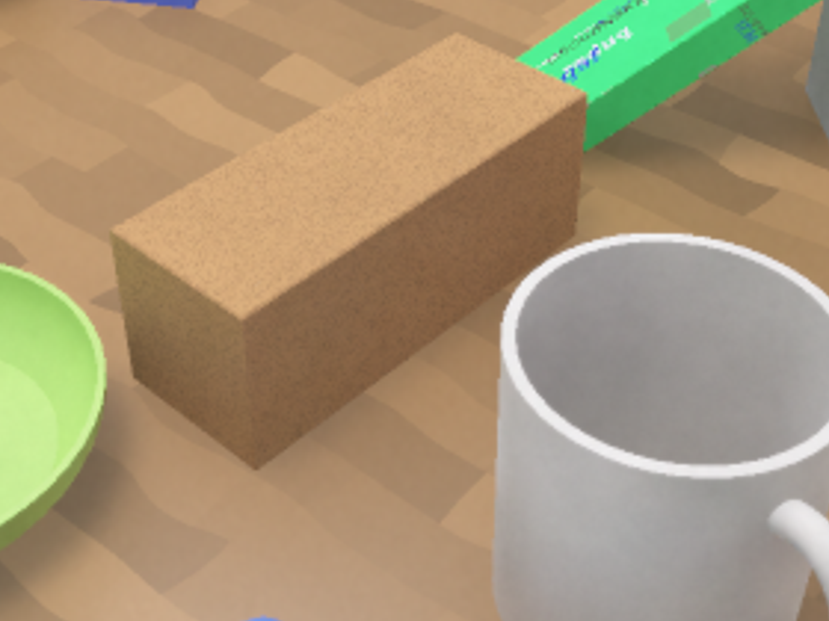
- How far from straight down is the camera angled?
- Roughly 49°.
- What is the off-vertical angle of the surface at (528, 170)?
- Roughly 0°.
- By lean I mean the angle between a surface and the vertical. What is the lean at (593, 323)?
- Roughly 1°.
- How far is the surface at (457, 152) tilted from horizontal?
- Roughly 1°.
